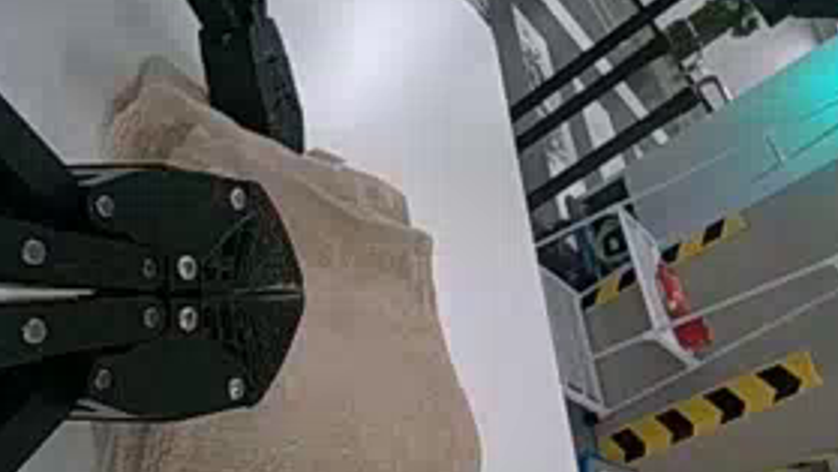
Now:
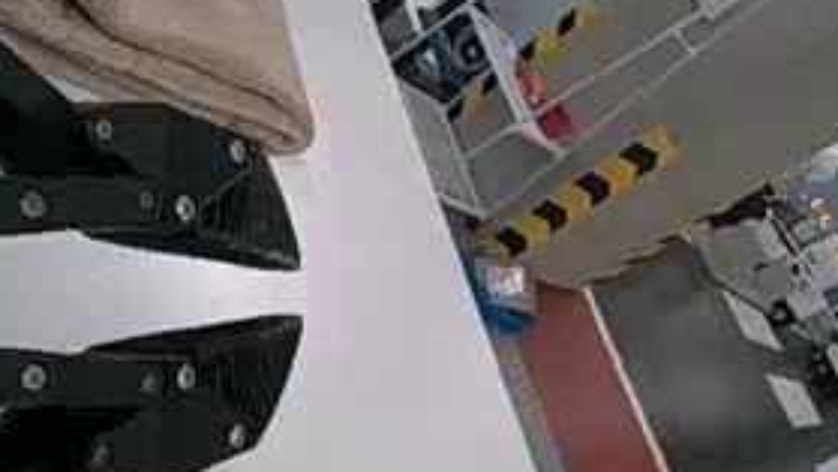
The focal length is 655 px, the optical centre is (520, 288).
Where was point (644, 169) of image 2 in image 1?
[783, 394]
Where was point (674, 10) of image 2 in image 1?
[831, 236]
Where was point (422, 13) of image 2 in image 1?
[569, 201]
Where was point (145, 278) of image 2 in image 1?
out of view
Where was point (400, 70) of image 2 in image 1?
[542, 256]
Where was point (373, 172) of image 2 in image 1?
out of view
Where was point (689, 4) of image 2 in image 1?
out of view
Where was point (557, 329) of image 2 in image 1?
out of view
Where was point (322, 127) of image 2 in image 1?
out of view
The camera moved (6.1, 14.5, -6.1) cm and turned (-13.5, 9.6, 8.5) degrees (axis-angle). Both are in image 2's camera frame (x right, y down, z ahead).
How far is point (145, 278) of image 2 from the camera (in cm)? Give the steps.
In image 1: out of view, so can't triangulate
Estimated depth ≈ 29.4 cm
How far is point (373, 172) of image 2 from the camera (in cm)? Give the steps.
In image 1: out of view, so can't triangulate
Estimated depth ≈ 49.8 cm
